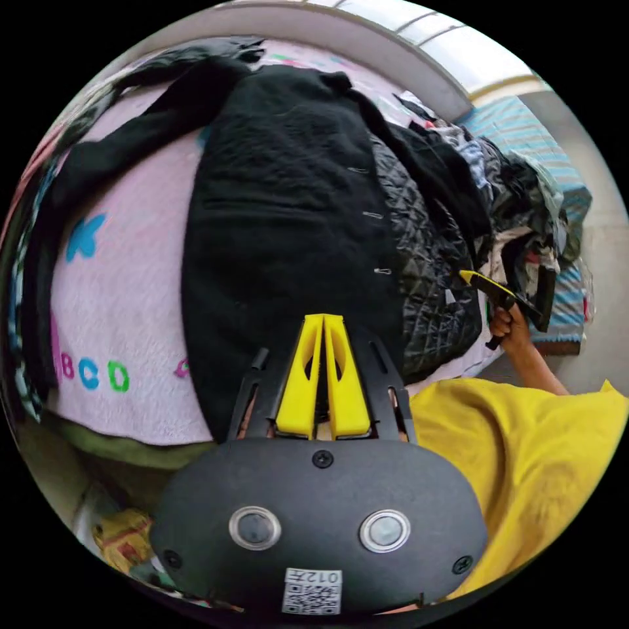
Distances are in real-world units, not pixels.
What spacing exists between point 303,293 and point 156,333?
0.596 feet

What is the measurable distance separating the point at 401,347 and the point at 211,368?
27.2cm

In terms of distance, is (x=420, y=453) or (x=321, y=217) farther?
(x=321, y=217)

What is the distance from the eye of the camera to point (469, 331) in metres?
0.389

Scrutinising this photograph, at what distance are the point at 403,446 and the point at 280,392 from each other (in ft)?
0.168

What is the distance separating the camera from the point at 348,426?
0.200 feet

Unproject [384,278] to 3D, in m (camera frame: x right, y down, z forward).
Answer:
(0.101, -0.061, 0.256)

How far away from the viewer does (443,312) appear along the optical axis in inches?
13.51

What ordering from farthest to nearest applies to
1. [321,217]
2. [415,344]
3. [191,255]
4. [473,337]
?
[473,337], [415,344], [321,217], [191,255]

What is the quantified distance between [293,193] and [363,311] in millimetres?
180

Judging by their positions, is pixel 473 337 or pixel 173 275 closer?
pixel 173 275

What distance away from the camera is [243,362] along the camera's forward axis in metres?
0.182

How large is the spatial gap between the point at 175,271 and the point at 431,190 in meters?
0.513

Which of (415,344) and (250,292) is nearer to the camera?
(250,292)

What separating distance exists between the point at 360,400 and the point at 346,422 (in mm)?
12

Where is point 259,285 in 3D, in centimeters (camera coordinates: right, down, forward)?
(-6.0, -3.6, 18.9)

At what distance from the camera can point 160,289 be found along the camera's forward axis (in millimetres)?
168

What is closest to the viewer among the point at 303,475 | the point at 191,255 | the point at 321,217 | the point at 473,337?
the point at 303,475

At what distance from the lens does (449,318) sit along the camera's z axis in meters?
0.355

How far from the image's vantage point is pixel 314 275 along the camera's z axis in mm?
216

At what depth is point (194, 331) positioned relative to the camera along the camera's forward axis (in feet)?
0.527

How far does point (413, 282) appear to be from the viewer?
0.284 meters

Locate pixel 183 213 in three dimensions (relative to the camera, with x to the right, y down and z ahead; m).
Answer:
(-0.174, -0.138, 0.179)
